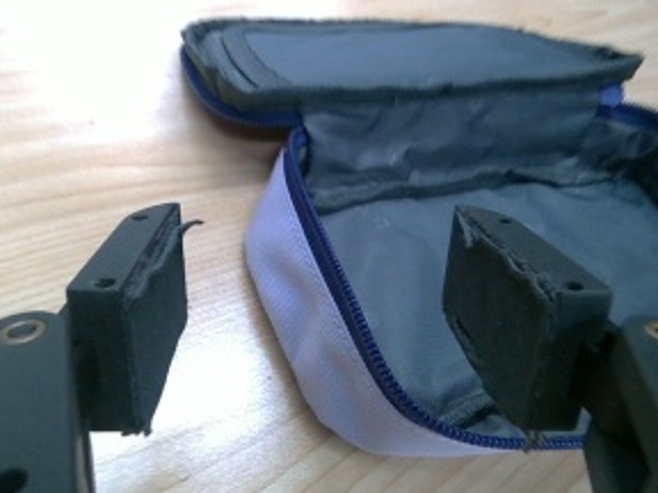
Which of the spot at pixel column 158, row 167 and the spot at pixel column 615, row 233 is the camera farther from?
spot at pixel column 615, row 233
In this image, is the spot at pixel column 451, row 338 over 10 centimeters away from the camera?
yes
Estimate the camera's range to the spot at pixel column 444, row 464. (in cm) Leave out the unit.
16.1
